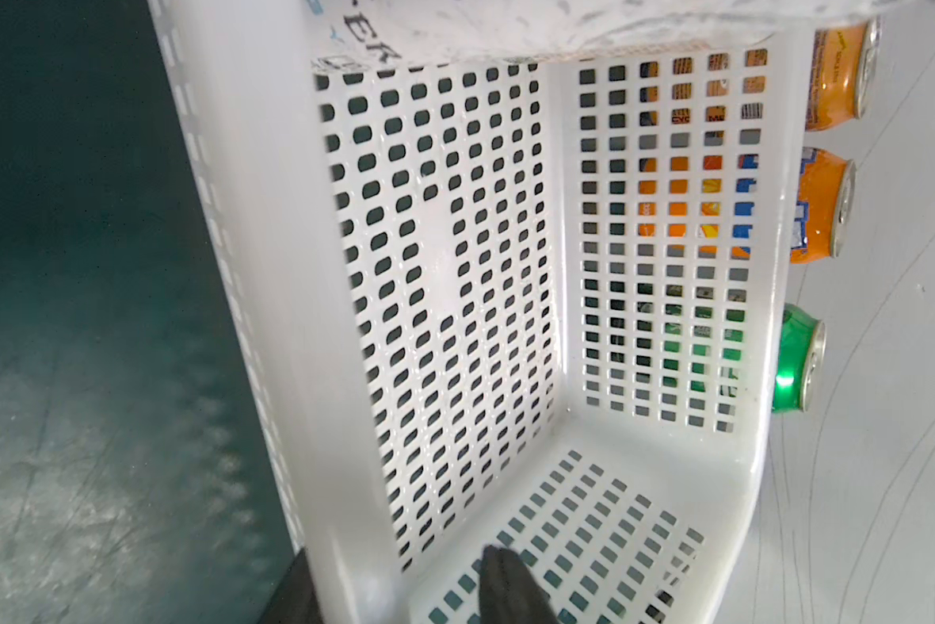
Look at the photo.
- Is the orange can located at (827, 175) leftwards compared to the claw? Reply YES or NO.
- NO
- Tell me the distance from the camera to the orange can located at (827, 175).
- 11 inches, roughly.
- Relative to the hand, does the basket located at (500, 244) fall on the left or right?
- Easy: right.
- How far forward until the jaws are level with the basket?
- 7 inches from the fingertips.
